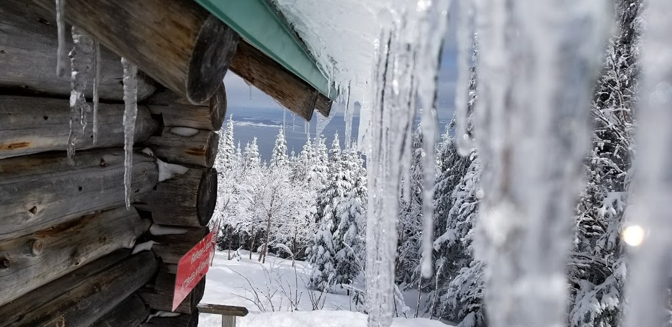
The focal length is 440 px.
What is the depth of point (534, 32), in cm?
55.2
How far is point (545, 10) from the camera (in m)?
0.55
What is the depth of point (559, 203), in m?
0.56
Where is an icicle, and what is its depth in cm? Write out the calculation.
Pixel: (130, 123)
Opposite edges: (127, 207), (130, 63)
Size in the image = sqrt((130 - 127)**2 + (207 - 63)**2) = 144 px
True size ~ 41.6 cm
Depth = focal length * true size / size in the image = 440 * 41.6 / 144 = 127.1 cm
